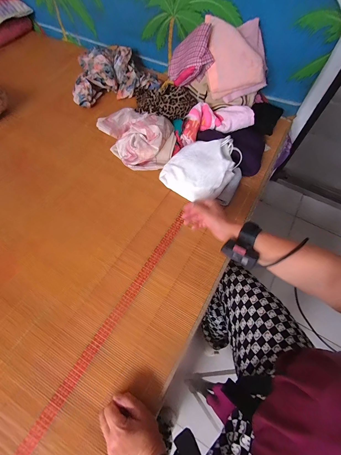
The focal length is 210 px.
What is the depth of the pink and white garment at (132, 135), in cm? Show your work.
Endpoints: (96, 126), (173, 126)
True span ≈ 25.7 cm
Span in pixels = 173 - 96 = 77 px
Distance = focal length * true span / span in pixels = 210 * 25.7 / 77 = 70.1 cm
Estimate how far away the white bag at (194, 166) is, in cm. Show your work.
Endpoints: (159, 173), (241, 173)
True span ≈ 24.9 cm
Span in pixels = 241 - 159 = 82 px
Distance = focal length * true span / span in pixels = 210 * 24.9 / 82 = 63.8 cm
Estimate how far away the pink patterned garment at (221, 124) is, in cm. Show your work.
Endpoints: (180, 135), (254, 114)
True span ≈ 25.7 cm
Span in pixels = sqrt((254 - 180)^2 + (135 - 114)^2) = 77 px
Distance = focal length * true span / span in pixels = 210 * 25.7 / 77 = 70.1 cm
